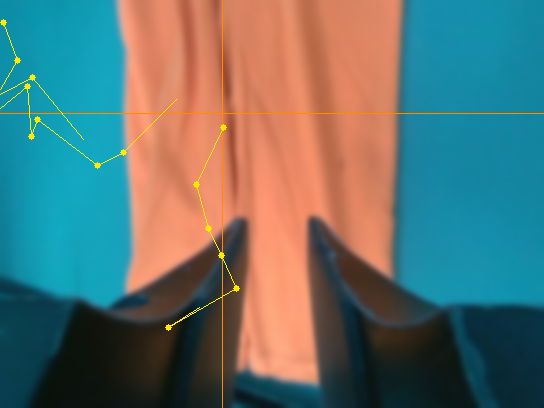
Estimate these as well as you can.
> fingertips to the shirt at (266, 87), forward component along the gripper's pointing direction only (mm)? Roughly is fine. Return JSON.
{"value_mm": 127}
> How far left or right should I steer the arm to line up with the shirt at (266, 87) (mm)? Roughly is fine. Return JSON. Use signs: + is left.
{"left_mm": 9}
